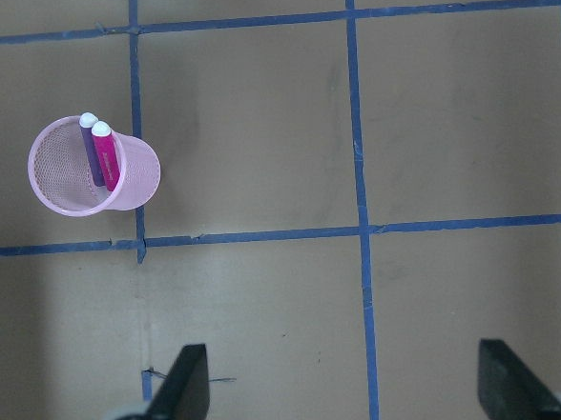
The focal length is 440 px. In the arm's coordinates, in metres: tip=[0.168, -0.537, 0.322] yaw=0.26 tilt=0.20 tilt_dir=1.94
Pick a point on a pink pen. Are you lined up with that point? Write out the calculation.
Pink pen: pixel (100, 131)
Spot straight below the gripper: (327, 271)
Gap right in the picture ≈ -0.193 m
Gap up in the picture ≈ 0.133 m
Picture right, in the arm's axes = (cos(yaw), sin(yaw)) = (cos(0.26), sin(0.26)) = (0.966, 0.257)
Picture up, in the arm's axes = (-sin(yaw), cos(yaw)) = (-0.257, 0.966)
Move = gap right × picture right + gap up × picture up = -0.193 × (0.966, 0.257) + 0.133 × (-0.257, 0.966) = (-0.221, 0.079) m
Target = tip + move = (0.168, -0.537) + (-0.221, 0.079) = (-0.053, -0.458) m
Length of the move = √((-0.221)² + 0.079²) = 0.235 m
Lined up (within 0.02 m)? 0.235 ≥ 0.02, so no
